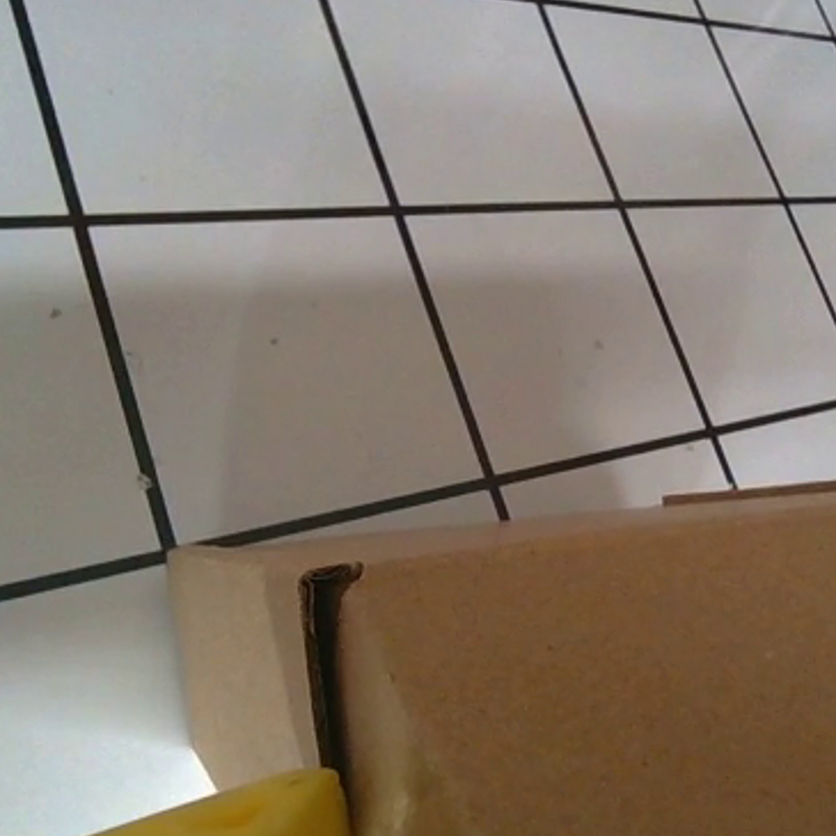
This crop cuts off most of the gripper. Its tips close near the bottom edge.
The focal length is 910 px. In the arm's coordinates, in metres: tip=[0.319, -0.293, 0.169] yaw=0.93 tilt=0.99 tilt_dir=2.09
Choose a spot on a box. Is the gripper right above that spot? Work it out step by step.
Box: at (621, 738)
Where the gripper would land: (568, 816)
Offset right in the image ~ -0.006 m, after correcting for the viewing angle (in raw pixels, the point is right of the landing spot)
Offset up in the image ~ 0.005 m
Image right, in the arm's axes = (cos(yaw), sin(yaw)) = (cos(0.93), sin(0.93)) = (0.598, 0.802)
Image up, in the arm's axes = (-sin(yaw), cos(yaw)) = (-0.802, 0.598)
Move = offset right * image right + offset up * image up = -0.006 * (0.598, 0.802) + 0.005 * (-0.802, 0.598) = (-0.008, -0.002) m
Goal = tip + move = (0.319, -0.293) + (-0.008, -0.002) = (0.311, -0.295) m
Length of the move = sqrt((-0.008)**2 + (-0.002)**2) = 0.008 m
Lined up (within 0.02 m)? 0.008 < 0.02, so yes
